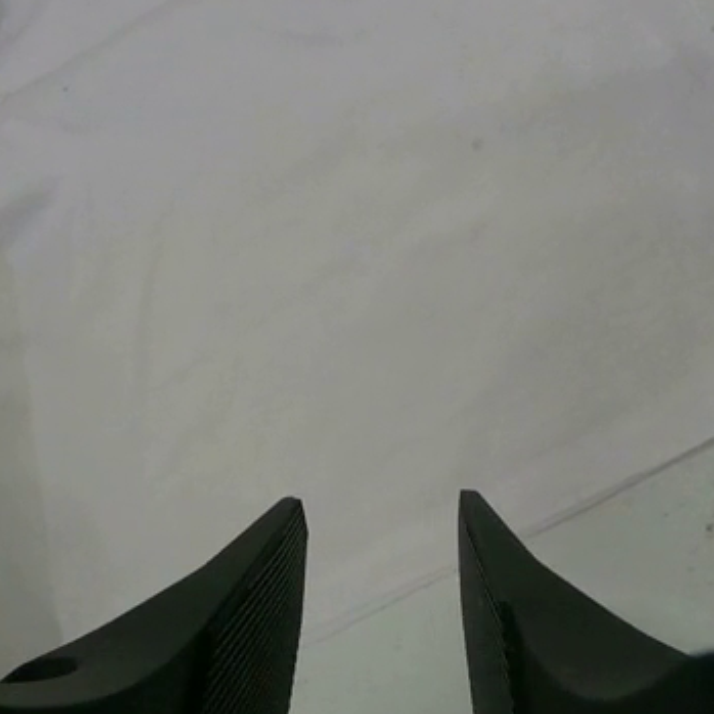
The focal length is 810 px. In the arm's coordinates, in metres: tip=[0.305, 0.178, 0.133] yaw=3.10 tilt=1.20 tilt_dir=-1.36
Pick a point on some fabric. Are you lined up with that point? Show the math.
Fabric: pixel (387, 211)
Going straight down, the gripper lands at: (601, 550)
Error right in the picture ~ -0.073 m
Error up in the picture ~ 0.131 m
Picture right, in the arm's axes = (cos(yaw), sin(yaw)) = (cos(3.10), sin(3.10)) = (-0.999, 0.042)
Picture up, in the arm's axes = (-sin(yaw), cos(yaw)) = (-0.042, -0.999)
Move = error right * picture right + error up * picture up = -0.073 * (-0.999, 0.042) + 0.131 * (-0.042, -0.999) = (0.067, -0.134) m
Target = tip + move = (0.305, 0.178) + (0.067, -0.134) = (0.372, 0.044) m
Length of the move = sqrt(0.067**2 + (-0.134)**2) = 0.150 m
Lined up (within 0.02 m)? 0.150 >= 0.02, so no
